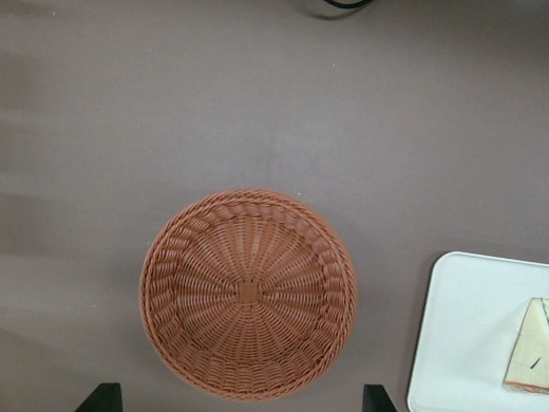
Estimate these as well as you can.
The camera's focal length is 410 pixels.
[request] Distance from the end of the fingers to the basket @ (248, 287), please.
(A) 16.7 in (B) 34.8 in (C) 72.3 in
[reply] A
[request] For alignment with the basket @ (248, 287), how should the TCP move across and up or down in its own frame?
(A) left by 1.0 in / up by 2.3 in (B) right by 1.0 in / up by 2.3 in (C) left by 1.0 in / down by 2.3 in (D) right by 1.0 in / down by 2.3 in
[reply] C
